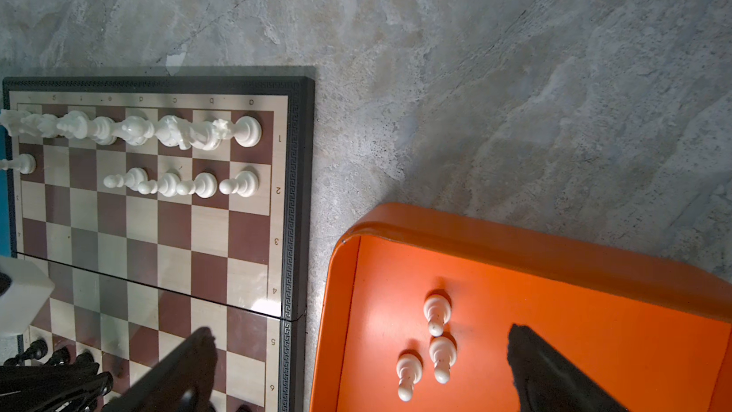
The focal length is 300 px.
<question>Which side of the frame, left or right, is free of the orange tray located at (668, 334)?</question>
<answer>Left.</answer>
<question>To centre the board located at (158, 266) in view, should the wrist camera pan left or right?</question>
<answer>Left.</answer>
